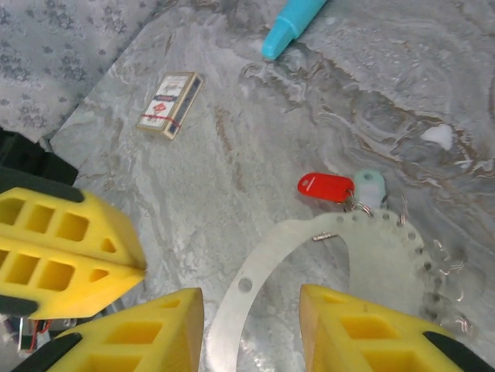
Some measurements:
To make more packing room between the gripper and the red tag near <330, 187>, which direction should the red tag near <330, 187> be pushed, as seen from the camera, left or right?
Right.

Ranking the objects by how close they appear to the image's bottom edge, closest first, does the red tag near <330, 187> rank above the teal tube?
Yes.

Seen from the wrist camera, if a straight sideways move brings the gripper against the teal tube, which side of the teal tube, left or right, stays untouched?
Right.

